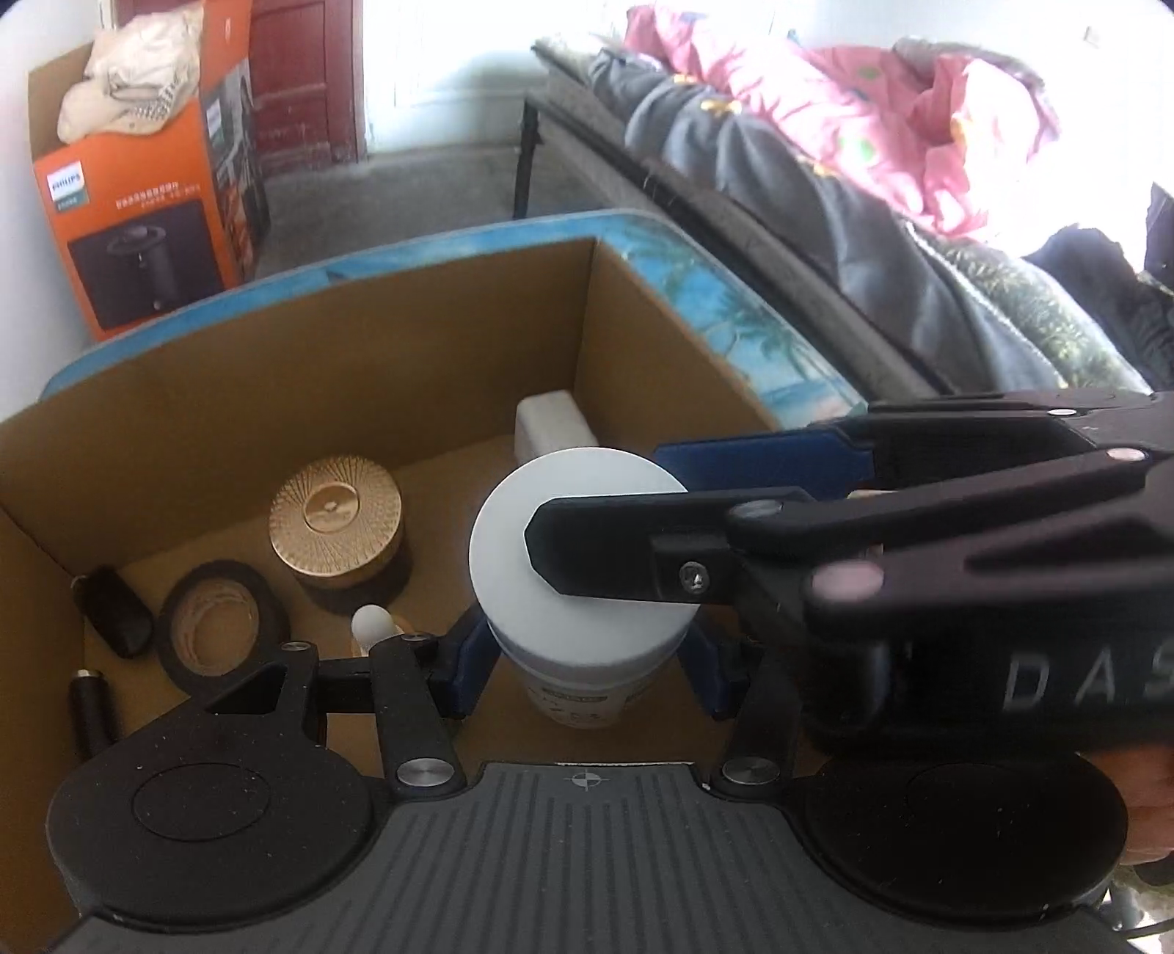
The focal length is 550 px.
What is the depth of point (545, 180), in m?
1.35
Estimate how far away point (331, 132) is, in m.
1.35
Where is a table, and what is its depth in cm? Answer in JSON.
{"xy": [742, 323], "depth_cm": 38.2}
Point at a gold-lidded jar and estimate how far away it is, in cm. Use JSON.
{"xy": [336, 525], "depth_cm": 19.1}
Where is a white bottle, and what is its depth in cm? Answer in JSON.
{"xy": [575, 630], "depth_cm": 9.9}
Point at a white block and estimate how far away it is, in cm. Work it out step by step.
Pixel: (555, 426)
Opposite edges: (514, 433), (584, 416)
Span in pixels = √((584 − 514)² + (433 − 416)²) = 72 px
Physical span ≈ 3.2 cm
Depth = focal length × physical span ÷ span in pixels = 550 × 3.2 ÷ 72 = 24.4 cm
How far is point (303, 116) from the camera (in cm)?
125.7
